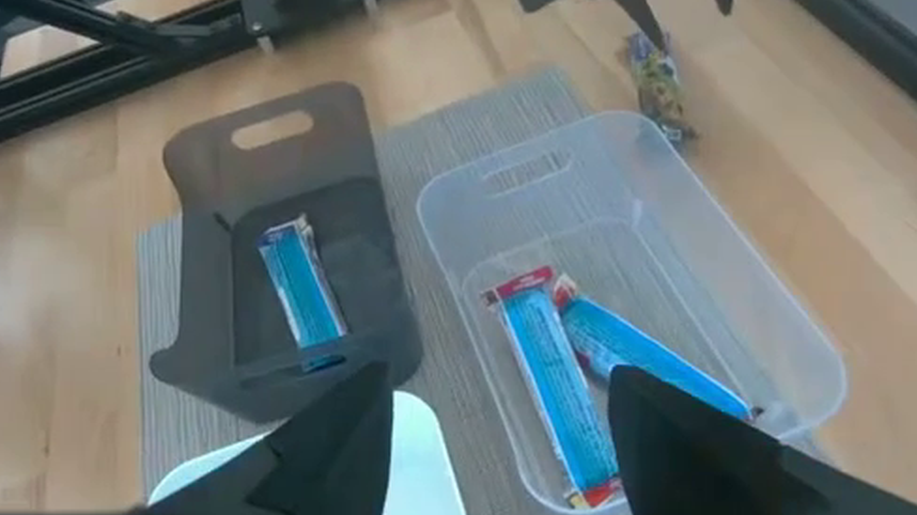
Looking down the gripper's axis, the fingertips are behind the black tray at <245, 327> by 28.2 cm.
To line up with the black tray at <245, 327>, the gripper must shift left.
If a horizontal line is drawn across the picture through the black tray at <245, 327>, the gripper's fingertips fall below it.
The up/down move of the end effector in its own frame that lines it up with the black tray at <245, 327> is 10.8 cm down.
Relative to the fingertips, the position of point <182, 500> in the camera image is lower.
